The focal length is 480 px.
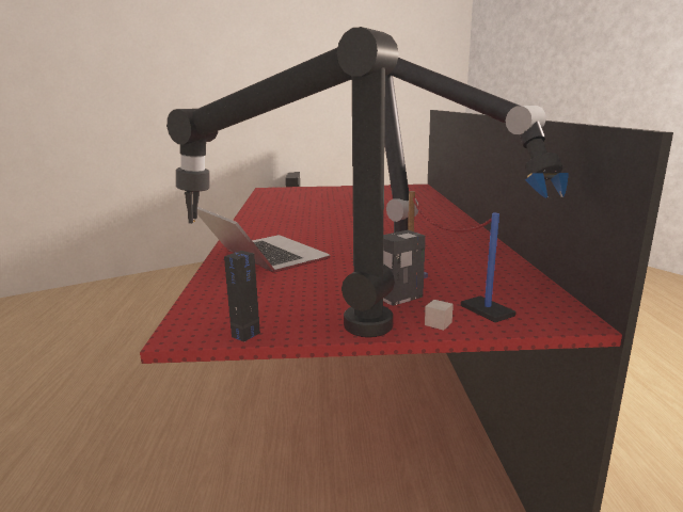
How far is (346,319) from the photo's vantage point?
3.494 feet

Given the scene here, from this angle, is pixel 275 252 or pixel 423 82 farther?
pixel 275 252

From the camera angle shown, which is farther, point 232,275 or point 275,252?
point 275,252

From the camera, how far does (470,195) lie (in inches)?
81.86

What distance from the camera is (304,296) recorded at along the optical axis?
4.179ft

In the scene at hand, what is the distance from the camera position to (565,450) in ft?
4.30

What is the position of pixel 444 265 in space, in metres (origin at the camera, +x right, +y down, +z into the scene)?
(0.319, 0.028, 1.492)

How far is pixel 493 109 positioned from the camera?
127.4 cm

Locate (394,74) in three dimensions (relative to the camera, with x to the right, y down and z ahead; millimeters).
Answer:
(157, -541, 1435)

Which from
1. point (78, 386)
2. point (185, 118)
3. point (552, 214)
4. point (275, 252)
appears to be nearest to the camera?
point (185, 118)

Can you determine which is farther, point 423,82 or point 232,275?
point 423,82

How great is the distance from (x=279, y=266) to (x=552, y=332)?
78.3 centimetres

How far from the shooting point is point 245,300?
1.02 metres

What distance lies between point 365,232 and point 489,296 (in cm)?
36.6

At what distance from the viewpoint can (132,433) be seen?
1982mm

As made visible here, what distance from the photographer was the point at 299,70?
3.196ft

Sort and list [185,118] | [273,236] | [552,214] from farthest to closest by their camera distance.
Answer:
[273,236] > [552,214] > [185,118]

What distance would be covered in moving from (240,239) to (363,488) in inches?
38.39

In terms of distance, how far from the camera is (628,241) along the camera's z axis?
1.01 m

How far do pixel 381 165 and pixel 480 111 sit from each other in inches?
19.61

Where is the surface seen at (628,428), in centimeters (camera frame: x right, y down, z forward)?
(117.0, 70.4, 196.9)

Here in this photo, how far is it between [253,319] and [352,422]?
1155 mm

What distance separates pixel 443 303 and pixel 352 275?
0.23 m
